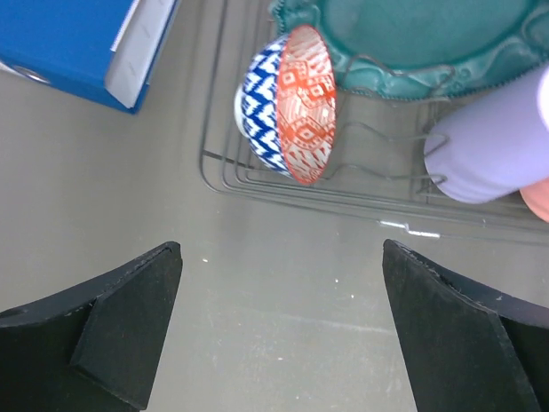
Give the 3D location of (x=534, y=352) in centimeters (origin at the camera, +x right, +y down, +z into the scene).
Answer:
(4.4, 2.5, 5.8)

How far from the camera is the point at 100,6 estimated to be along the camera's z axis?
288 millimetres

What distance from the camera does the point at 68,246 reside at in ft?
1.153

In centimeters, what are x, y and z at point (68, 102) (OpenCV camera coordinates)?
(-21.4, -10.8, 36.0)

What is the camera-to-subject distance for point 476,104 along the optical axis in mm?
258

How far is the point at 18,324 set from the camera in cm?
6.3

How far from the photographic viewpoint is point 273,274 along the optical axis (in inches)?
13.49

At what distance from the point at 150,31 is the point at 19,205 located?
0.223 meters

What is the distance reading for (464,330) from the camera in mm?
81

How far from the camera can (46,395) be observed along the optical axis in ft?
0.227

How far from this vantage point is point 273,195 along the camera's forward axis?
347mm

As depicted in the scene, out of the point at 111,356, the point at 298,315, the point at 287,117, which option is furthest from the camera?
the point at 298,315

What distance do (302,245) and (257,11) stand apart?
24.7 cm

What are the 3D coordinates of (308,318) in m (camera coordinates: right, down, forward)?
(0.033, 0.110, 0.339)

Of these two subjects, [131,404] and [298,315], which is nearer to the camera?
[131,404]

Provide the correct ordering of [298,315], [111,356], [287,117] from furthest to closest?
1. [298,315]
2. [287,117]
3. [111,356]

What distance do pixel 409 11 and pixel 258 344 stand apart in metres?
0.309

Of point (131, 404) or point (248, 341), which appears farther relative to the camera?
point (248, 341)

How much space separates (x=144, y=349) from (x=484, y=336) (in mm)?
97

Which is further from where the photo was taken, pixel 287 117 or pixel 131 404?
pixel 287 117

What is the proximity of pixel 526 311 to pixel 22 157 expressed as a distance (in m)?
0.431

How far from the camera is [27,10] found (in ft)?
0.942

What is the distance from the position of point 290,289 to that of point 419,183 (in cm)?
16.6
